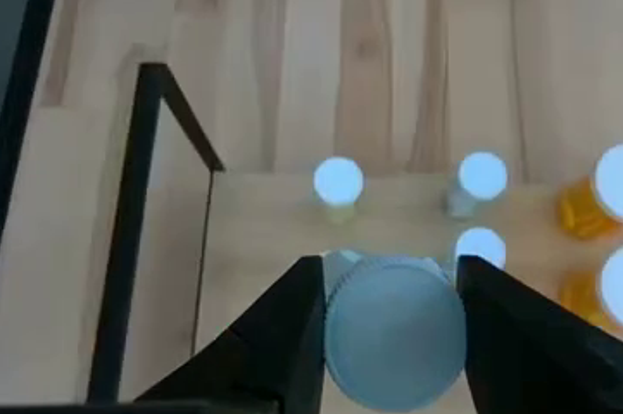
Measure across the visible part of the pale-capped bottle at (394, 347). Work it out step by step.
Real size ≈ 2.6 cm
Opposite edges: (394, 256), (394, 411)
Size in pixels = 411 - 256 = 155 px
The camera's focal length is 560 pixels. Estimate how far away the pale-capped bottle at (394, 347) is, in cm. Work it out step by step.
Distance = focal length * real size / size in pixels = 560 * 2.6 / 155 = 9.4 cm
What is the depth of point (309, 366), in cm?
7.9
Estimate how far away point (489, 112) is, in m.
0.431
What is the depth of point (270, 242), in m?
0.351
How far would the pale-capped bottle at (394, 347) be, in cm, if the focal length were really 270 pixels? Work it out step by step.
Distance = focal length * real size / size in pixels = 270 * 2.6 / 155 = 4.5 cm
